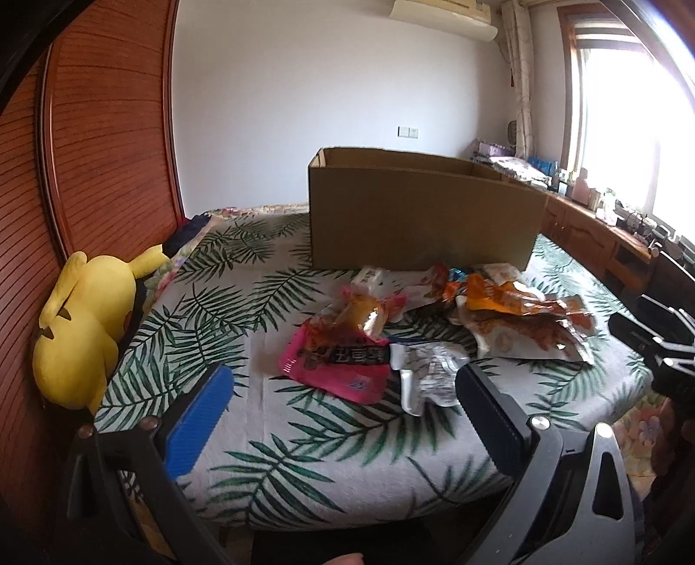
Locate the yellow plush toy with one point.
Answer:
[83, 321]

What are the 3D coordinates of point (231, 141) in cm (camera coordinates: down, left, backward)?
(-114.1, 89.0, -171.0)

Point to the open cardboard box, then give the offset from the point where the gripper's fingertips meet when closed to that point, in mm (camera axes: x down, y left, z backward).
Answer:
[424, 213], offset (-117, -85, -142)

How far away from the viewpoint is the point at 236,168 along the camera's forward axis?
184.4 centimetres

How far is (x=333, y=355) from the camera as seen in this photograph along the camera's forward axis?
0.642ft

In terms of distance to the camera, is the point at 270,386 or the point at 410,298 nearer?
the point at 270,386

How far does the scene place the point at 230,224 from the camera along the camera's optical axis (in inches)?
17.47

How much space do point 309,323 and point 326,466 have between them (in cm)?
10.8

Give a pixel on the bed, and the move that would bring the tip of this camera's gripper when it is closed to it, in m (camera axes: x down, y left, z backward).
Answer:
[304,456], offset (0.066, 0.024, -0.005)

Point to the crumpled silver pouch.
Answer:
[428,376]

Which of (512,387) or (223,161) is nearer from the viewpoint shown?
(512,387)

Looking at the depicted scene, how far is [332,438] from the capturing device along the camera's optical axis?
0.485ft

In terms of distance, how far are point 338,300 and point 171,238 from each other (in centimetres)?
101.4

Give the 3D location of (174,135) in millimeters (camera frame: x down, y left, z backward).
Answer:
(-1240, 1386, -1567)

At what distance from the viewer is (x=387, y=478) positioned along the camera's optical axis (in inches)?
4.85

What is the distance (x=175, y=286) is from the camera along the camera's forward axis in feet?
0.91

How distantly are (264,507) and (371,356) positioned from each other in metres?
0.13

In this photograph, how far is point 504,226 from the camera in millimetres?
283

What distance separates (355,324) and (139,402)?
0.18 metres

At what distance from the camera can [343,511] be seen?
10.8cm

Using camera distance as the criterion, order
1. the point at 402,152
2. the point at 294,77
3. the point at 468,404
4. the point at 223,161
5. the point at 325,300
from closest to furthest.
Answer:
the point at 468,404
the point at 325,300
the point at 402,152
the point at 294,77
the point at 223,161

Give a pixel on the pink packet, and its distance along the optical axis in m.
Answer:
(337,365), 0.193 m
